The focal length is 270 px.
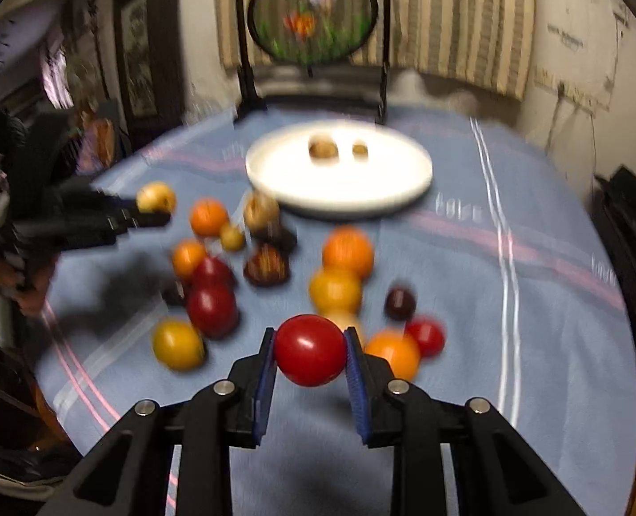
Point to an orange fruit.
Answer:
[394, 355]

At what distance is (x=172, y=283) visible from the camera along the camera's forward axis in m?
0.221

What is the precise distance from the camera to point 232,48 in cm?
106.9

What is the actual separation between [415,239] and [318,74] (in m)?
1.191

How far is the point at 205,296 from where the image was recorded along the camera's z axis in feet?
0.623

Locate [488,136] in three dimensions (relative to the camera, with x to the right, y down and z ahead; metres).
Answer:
(0.394, -0.283, 0.496)

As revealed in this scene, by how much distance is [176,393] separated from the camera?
167mm

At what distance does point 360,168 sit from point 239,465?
1.258ft

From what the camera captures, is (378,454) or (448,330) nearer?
(378,454)

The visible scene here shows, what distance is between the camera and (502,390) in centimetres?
15.8

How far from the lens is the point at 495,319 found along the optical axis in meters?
0.205

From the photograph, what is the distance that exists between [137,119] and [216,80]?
0.692m

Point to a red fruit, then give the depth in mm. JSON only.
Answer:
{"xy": [310, 349], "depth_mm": 100}

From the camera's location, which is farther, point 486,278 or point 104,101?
point 104,101

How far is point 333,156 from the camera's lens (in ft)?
1.281

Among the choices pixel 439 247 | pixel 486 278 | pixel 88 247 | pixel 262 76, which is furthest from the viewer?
pixel 262 76

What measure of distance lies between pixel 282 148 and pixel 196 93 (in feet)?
4.921

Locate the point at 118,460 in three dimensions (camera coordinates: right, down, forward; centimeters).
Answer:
(-4.9, 4.9, 3.9)

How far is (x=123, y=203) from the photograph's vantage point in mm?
208
